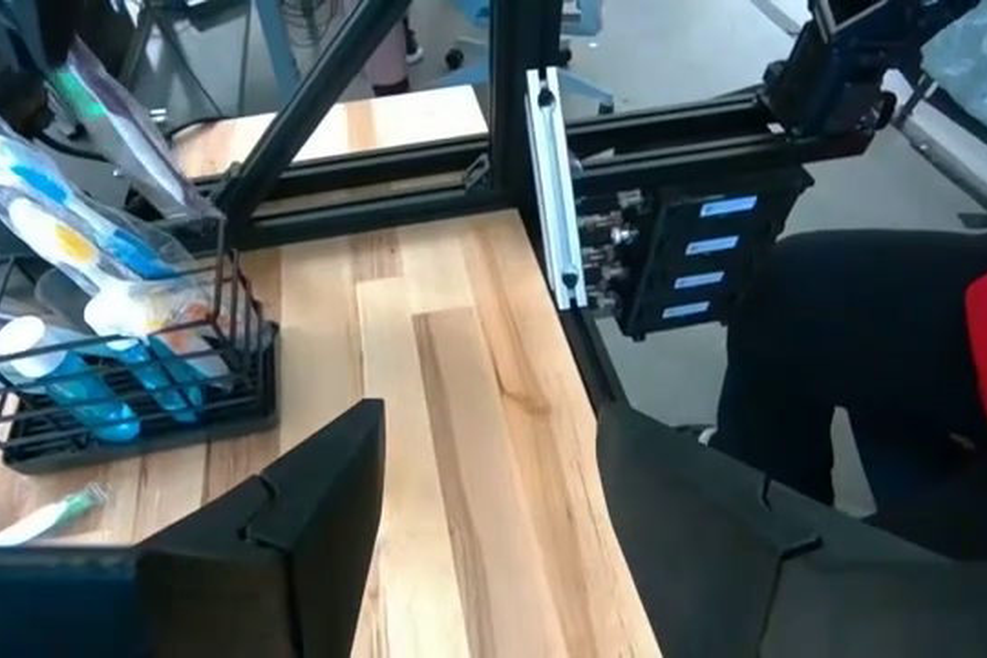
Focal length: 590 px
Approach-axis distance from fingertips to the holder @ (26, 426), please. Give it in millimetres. Still 191 mm.
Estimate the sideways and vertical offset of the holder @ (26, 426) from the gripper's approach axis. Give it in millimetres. You'd move 239 mm left and 103 mm down.
